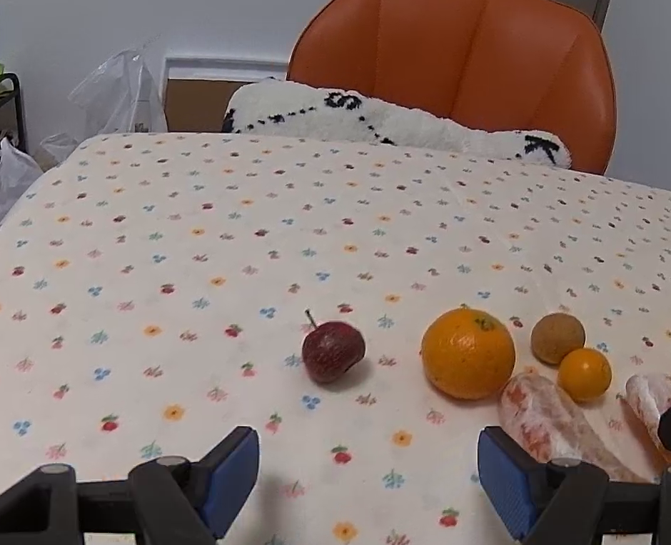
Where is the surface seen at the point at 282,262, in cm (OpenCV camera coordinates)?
(-2.9, -0.6, 29.0)

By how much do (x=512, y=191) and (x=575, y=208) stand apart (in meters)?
0.06

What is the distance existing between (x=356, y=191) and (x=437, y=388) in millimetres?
192

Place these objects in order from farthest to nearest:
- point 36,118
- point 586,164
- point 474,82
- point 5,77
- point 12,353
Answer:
point 36,118 > point 5,77 > point 474,82 > point 586,164 > point 12,353

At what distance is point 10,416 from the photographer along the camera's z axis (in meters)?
0.18

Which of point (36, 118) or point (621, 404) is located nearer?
point (621, 404)

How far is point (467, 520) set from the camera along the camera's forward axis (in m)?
0.17

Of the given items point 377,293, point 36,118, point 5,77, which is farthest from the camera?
point 36,118

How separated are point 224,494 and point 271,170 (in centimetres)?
30.1

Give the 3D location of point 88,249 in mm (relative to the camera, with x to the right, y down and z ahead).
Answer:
(-139, -15, 278)

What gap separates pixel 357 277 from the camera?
11.27 inches

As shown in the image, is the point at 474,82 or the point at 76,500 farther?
the point at 474,82

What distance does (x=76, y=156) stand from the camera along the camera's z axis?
0.38 metres

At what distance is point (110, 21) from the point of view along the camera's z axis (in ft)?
4.62

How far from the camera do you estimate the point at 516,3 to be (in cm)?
71.3

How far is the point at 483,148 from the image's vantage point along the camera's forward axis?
26.88 inches

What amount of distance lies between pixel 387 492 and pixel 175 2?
160.6cm

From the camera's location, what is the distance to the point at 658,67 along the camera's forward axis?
124.8cm

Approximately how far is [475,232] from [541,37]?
51.4 centimetres

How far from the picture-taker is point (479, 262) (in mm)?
315

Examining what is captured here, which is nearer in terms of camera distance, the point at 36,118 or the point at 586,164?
the point at 586,164

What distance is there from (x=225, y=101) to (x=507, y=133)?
1.07 metres

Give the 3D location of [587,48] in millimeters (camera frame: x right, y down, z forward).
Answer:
(353, -328, 654)
